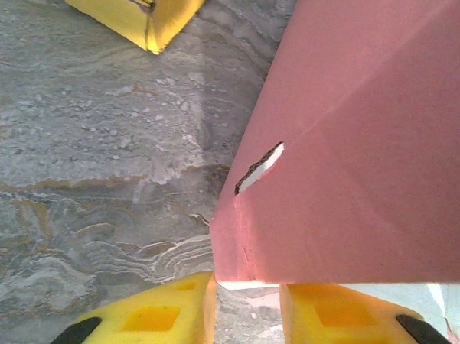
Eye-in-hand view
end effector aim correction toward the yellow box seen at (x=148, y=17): 5 centimetres to the left; 8 centimetres up
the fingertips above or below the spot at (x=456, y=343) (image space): above
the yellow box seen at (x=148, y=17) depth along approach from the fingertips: 9 centimetres
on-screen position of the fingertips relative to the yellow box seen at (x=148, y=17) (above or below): below
